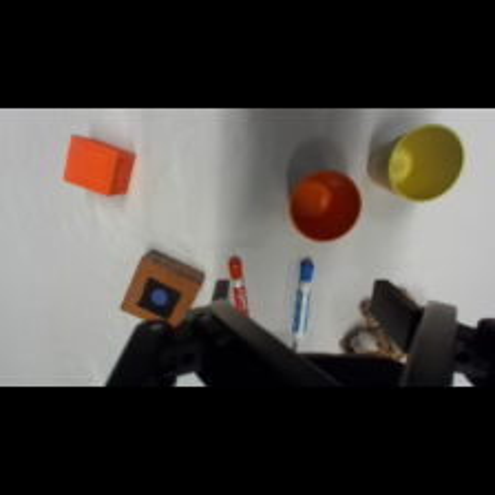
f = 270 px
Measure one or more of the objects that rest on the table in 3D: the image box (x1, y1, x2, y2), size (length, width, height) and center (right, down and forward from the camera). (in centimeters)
1. orange block: [64, 137, 135, 197]; [6.2, 5.8, 5.1]; [-18.1, -10.3, 34.1] cm
2. yellow cup: [369, 124, 464, 203]; [8.3, 7.8, 8.2]; [19.2, -9.6, 32.3] cm
3. orange cup: [289, 170, 362, 243]; [8.1, 7.0, 7.2]; [9.5, -5.2, 34.1] cm
4. brown wooden block: [122, 250, 206, 325]; [9.3, 8.6, 3.8]; [-11.9, 6.0, 38.9] cm
5. blue marker: [294, 259, 314, 351]; [14.1, 2.0, 1.8]; [8.3, 8.8, 40.5] cm

